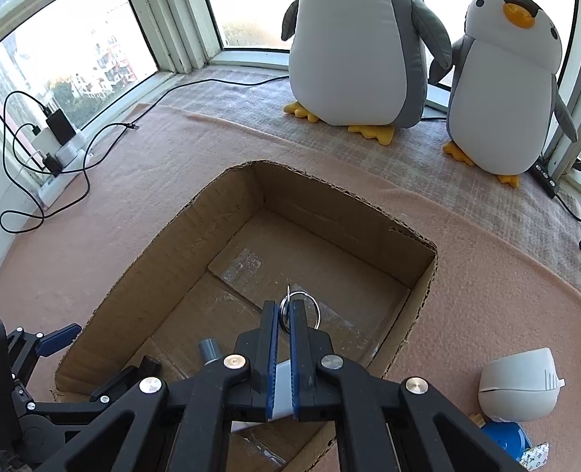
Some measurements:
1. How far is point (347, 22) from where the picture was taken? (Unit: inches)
8.2 in
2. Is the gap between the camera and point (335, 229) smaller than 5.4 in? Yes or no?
no
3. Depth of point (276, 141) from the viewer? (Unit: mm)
316 mm
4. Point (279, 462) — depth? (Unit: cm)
14.1 cm
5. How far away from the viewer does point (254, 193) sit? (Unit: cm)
24.1 cm
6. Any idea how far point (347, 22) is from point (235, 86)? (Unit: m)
0.274 m
